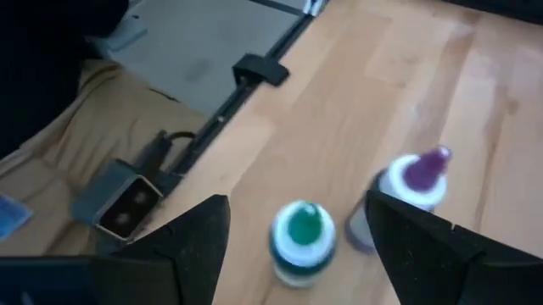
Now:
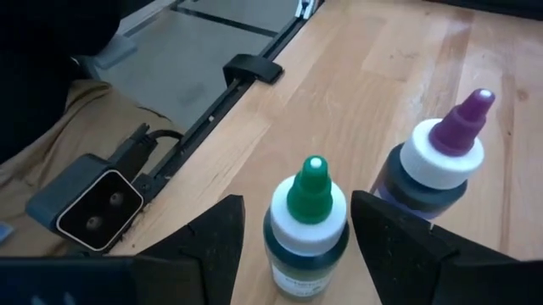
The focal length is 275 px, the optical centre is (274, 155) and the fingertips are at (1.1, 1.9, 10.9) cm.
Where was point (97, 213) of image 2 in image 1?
[125, 210]
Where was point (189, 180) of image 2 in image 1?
[201, 178]
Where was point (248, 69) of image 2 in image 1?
[255, 71]
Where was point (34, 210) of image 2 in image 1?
[77, 209]
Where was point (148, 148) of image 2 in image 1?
[165, 150]
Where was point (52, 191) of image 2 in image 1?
[91, 193]
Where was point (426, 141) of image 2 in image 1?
[400, 177]
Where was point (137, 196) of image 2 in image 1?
[156, 194]
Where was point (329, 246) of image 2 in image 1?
[316, 261]
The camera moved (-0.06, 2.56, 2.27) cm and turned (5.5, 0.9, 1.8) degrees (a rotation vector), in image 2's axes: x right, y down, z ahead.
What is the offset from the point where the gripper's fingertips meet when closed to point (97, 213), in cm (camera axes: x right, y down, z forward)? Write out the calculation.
Same point in image 1: (125, 210)
Lens distortion: small
With the camera's turn undone = (125, 210) rotated by (-5.5, -0.9, -1.8) degrees = (118, 244)
Disparity in y = 244 − 213 = 31 px
Pixels from centre = 244 − 155 = 89 px
Depth = (focal length × move down − pixels from centre × move ahead) / disparity = (275 × 2.56 − 89 × 2.27) / 31 = (704 − 202.03) / 31 = 501.97 / 31 = 16.2 cm
Right of the camera = (x − centre x) × depth / focal length = (97 − 274) × 16.2 / 275 = -10.4 cm
Down from the camera = (y − centre y) × depth / focal length = (213 − 155) × 16.2 / 275 = 3.4 cm
Offset = (right, down, depth) − fingertips = (-10.4, 3.4, 16.2) − (1.1, 1.9, 10.9) = (-11.5, 1.5, 5.3) cm
Would the fingertips close on that exact spot? no
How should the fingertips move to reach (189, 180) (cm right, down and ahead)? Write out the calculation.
Same point in image 1: (201, 178)
Lens distortion: small
With the camera's turn undone = (201, 178) rotated by (-5.5, -0.9, -1.8) degrees = (197, 207)
Disparity in y = 207 − 180 = 27 px
Pixels from centre = 207 − 155 = 52 px
Depth = (focal length × move down − pixels from centre × move ahead) / disparity = (275 × 2.56 − 52 × 2.27) / 27 = (704 − 118.04) / 27 = 585.96 / 27 = 21.7 cm
Right of the camera = (x − centre x) × depth / focal length = (189 − 274) × 21.7 / 275 = -6.7 cm
Down from the camera = (y − centre y) × depth / focal length = (180 − 155) × 21.7 / 275 = 2.0 cm
Offset = (right, down, depth) − fingertips = (-6.7, 2.0, 21.7) − (1.1, 1.9, 10.9) = (-7.8, 0.1, 10.8) cm
Would the fingertips close on that exact spot? no
